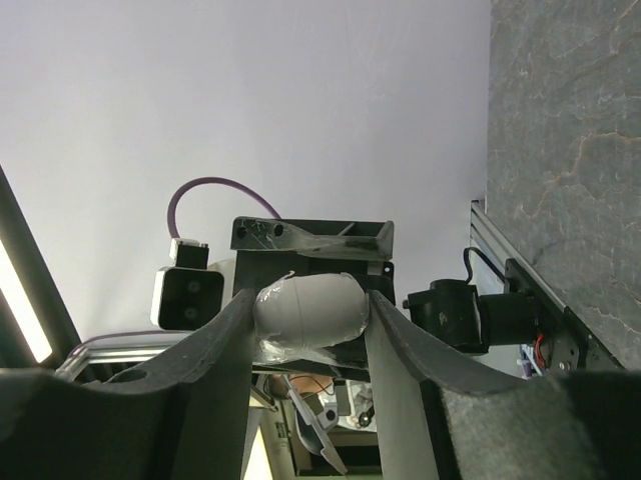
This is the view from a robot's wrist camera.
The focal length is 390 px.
Between the spot at pixel (241, 400) and the spot at pixel (119, 355), which is at greater depth?
spot at pixel (119, 355)
From the camera, how far is the spot at pixel (261, 183)? In millimeters, please. A rough figure will do. Leave out the unit.
757
Now determine: the spot at pixel (451, 370) or the spot at pixel (181, 291), which is farther from the camera?
spot at pixel (181, 291)
Answer this for the image: the spot at pixel (485, 316) closer to the camera than the spot at pixel (264, 184)? Write 1 for yes and 0 for no.
1
Compute the norm of the vector from the spot at pixel (241, 400) to the spot at pixel (261, 183). In millimeters, please. A rough figure will do. Leave out the unit.
669
Next, the distance between the spot at pixel (451, 370) and the spot at pixel (264, 184). In millimeters, please. A rough figure will do. Leave out the unit.
709
